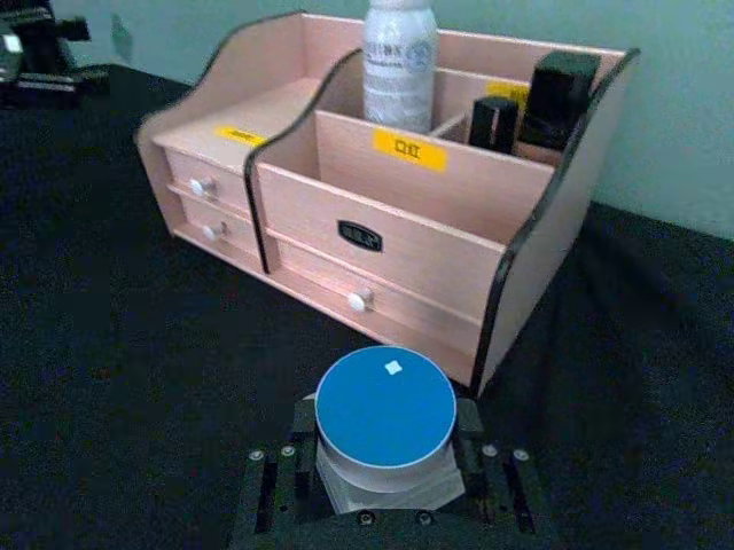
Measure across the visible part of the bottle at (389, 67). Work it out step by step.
True size ~ 4.1 cm
Edge pixels: (365, 67), (434, 67)
Size in pixels = 434 - 365 = 69 px
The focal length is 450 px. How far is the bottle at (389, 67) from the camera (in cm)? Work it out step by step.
Distance = focal length * true size / size in pixels = 450 * 4.1 / 69 = 26.7 cm
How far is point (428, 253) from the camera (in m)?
0.23
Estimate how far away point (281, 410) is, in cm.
24.3
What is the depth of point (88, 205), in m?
0.42
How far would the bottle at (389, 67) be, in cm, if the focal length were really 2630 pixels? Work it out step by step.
Distance = focal length * true size / size in pixels = 2630 * 4.1 / 69 = 156.3 cm
